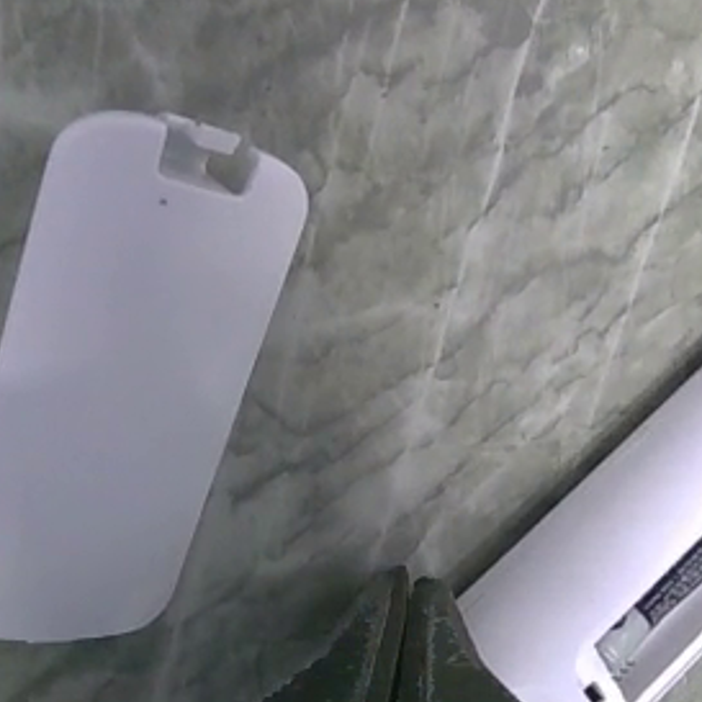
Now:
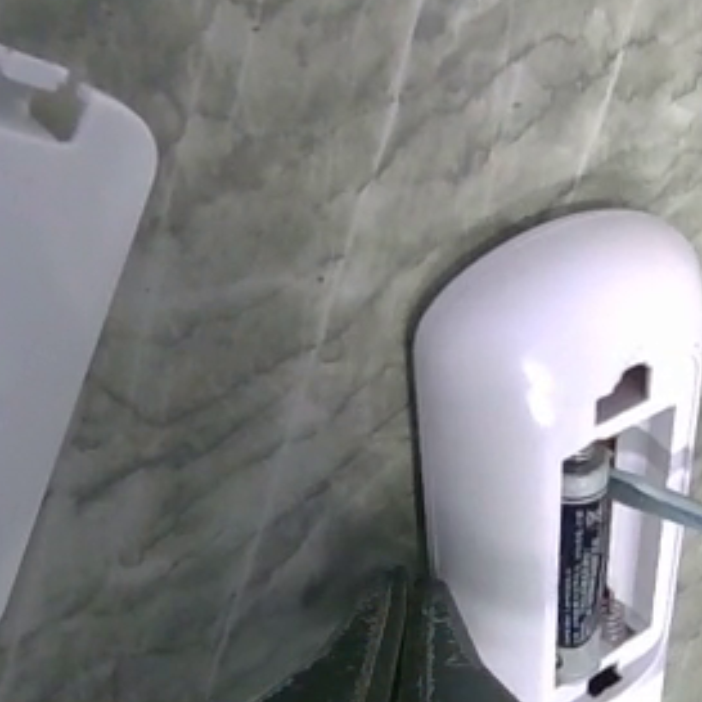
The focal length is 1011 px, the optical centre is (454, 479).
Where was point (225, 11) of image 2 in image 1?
[359, 82]
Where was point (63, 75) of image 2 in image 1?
[237, 141]
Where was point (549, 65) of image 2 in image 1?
[633, 112]
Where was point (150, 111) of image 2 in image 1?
[301, 167]
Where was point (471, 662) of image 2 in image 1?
on the gripper
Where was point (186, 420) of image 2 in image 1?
[323, 430]
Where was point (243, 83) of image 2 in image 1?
[373, 140]
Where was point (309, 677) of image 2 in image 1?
on the gripper
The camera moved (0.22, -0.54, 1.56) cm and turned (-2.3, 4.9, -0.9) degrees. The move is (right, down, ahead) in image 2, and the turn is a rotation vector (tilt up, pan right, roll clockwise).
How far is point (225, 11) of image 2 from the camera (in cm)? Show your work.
In image 1: (359, 82)
Lens distortion: small
With the camera's turn undone = (359, 82) rotated by (2.3, -4.9, 0.9) degrees = (275, 27)
Shift in x = 275 − 225 = 50 px
Pixels from centre = 275 − 454 = -179 px
Depth = (focal length × move right − pixels from centre × move ahead) ÷ shift = (1011 × 0.22 − (-179) × 1.56) ÷ 50 = (222.42 − (-279.24)) ÷ 50 = 501.66 ÷ 50 = 10.0 cm
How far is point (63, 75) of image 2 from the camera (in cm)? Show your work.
In image 1: (237, 141)
Lens distortion: small
With the camera's turn undone = (237, 141) rotated by (2.3, -4.9, 0.9) degrees = (147, 83)
Shift in x = 147 − 63 = 84 px
Pixels from centre = 147 − 454 = -307 px
Depth = (focal length × move right − pixels from centre × move ahead) ÷ shift = (1011 × 0.22 − (-307) × 1.56) ÷ 84 = (222.42 − (-478.92)) ÷ 84 = 701.34 ÷ 84 = 8.3 cm
